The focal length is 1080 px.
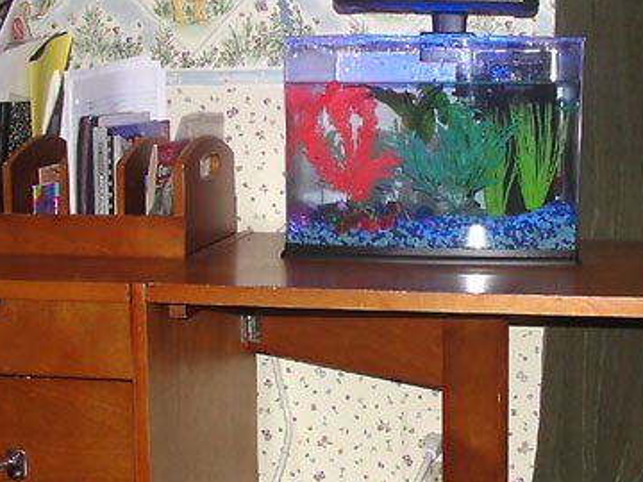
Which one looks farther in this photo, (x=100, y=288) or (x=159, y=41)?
(x=159, y=41)

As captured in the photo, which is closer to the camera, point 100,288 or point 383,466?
point 100,288

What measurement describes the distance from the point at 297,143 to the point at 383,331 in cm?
34

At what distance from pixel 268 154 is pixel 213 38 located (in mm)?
225

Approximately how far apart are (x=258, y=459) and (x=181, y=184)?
0.63 meters

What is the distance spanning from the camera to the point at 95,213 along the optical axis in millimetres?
1665

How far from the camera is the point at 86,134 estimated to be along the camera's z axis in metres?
1.67

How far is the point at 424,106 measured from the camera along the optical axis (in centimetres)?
145

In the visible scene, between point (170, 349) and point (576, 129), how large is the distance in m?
0.64

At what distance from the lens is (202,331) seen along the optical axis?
5.43 feet

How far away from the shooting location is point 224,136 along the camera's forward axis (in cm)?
190

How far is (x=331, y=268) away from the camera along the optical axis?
1.46 meters

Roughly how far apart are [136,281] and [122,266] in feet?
0.39

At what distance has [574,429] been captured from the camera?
5.62ft

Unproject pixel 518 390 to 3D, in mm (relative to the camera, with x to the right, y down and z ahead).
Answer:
(338, 256, 1842)

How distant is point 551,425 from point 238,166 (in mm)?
695

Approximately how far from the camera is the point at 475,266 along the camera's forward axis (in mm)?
1450

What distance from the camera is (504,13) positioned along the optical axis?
1.54 m

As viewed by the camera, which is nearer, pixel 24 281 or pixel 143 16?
pixel 24 281

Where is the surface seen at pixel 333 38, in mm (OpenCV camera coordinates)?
(16, -279, 1475)

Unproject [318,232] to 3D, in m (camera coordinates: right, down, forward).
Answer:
(0.00, -0.01, 1.56)
